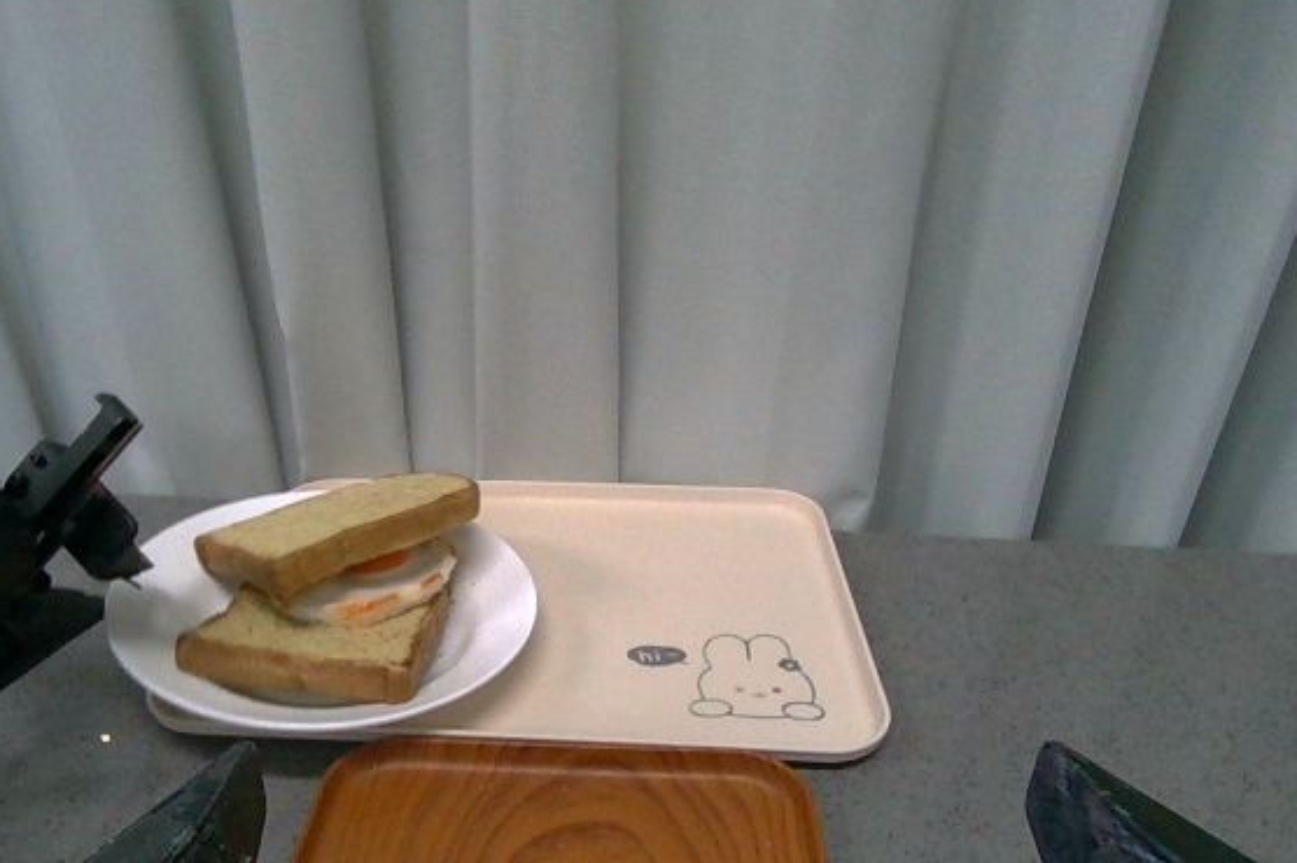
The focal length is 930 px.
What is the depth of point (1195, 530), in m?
0.65
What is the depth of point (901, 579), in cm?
58.5
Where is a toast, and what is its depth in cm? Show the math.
Position in the image: (309, 539)
Edge pixels: (217, 578), (477, 486)
Size in pixels = √((477 - 217)² + (578 - 486)²) = 276 px
True size ≈ 15.5 cm
Distance = focal length · true size / size in pixels = 930 · 15.5 / 276 = 52.2 cm
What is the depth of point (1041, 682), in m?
0.50
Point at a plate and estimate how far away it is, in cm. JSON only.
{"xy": [148, 609], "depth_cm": 51.7}
